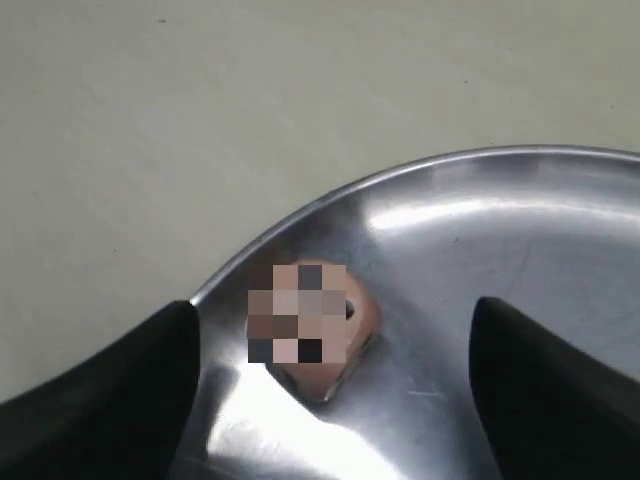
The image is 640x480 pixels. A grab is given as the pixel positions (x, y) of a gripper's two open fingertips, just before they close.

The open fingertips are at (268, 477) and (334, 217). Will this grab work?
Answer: Yes

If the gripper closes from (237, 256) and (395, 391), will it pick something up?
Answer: Yes

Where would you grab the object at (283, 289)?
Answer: [[210, 332], [412, 320]]

